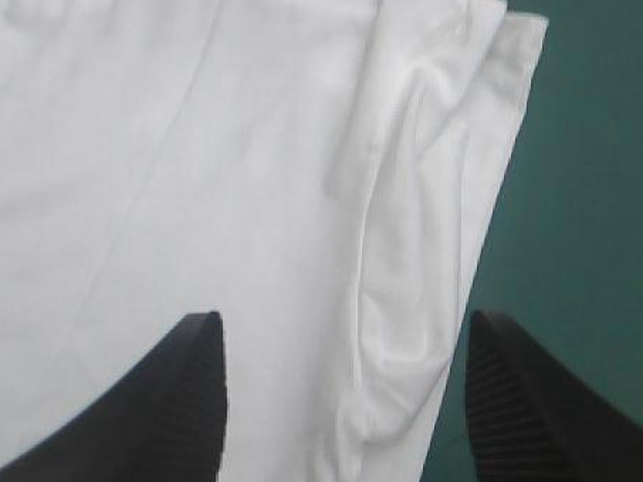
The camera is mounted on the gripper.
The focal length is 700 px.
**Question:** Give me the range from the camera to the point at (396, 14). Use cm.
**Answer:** 36.8 cm or so.

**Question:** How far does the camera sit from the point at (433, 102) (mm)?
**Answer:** Looks like 350 mm.

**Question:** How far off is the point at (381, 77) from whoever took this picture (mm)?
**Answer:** About 357 mm.

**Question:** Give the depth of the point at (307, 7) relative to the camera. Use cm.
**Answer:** Estimated at 37.4 cm.

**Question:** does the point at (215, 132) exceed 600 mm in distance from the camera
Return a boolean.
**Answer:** false

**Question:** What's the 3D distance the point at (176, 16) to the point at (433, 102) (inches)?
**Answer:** roughly 5.8 in

